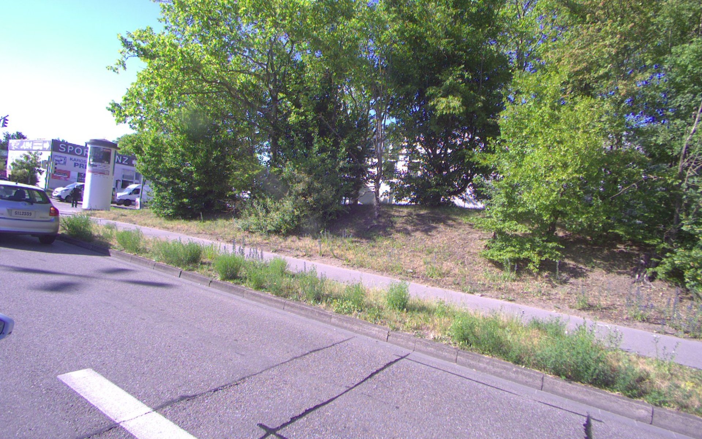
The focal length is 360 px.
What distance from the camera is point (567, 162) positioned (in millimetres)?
8361

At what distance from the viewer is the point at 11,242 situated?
9467mm

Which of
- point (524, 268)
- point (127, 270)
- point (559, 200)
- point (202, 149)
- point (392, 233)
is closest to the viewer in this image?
point (127, 270)

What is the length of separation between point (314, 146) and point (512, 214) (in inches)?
325

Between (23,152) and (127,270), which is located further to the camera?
(23,152)

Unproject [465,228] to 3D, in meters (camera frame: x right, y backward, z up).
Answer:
(4.01, -12.78, 0.03)

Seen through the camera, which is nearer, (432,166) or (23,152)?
(432,166)

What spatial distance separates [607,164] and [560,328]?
241 inches

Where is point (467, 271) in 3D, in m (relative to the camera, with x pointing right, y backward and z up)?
(3.20, -10.02, -1.14)

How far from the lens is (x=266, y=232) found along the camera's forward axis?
43.1 feet

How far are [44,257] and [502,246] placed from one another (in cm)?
1135

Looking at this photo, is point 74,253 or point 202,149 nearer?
point 74,253

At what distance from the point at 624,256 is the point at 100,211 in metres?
24.4

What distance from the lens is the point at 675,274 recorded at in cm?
882

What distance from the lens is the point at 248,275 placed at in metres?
7.02

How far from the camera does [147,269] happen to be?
832 cm

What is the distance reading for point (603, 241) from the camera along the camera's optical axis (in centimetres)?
1072

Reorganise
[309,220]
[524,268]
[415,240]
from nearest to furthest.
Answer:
[524,268] → [415,240] → [309,220]

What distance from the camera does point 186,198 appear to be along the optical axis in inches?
674

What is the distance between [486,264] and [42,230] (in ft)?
38.8

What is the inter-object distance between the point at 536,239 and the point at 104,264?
1094 centimetres

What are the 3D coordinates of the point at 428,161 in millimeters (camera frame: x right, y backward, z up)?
(3247, -15468, 2808)

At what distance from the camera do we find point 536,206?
935cm
